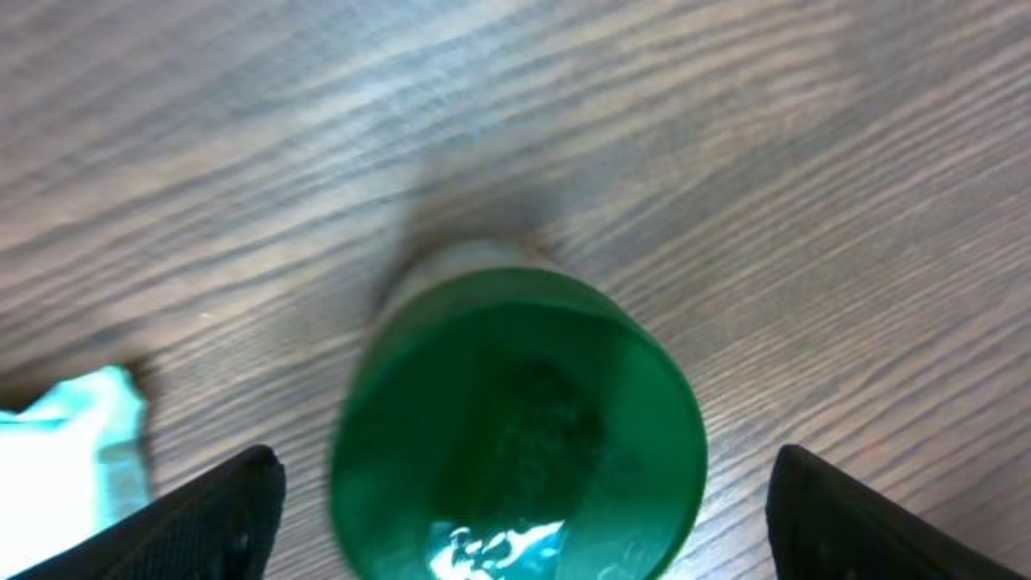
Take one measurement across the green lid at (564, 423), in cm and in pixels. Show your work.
Actual size: about 6.1 cm
Edge pixels: (342, 423), (701, 423)
Size in the image = 701 - 342 = 359 px
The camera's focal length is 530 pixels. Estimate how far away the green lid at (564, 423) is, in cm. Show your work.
Depth = focal length * actual size / size in the image = 530 * 6.1 / 359 = 9.0 cm
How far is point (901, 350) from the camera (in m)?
0.191
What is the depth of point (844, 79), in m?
0.167
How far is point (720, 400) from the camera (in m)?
0.185
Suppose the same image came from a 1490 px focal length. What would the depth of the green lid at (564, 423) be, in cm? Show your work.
Depth = focal length * actual size / size in the image = 1490 * 6.1 / 359 = 25.3 cm
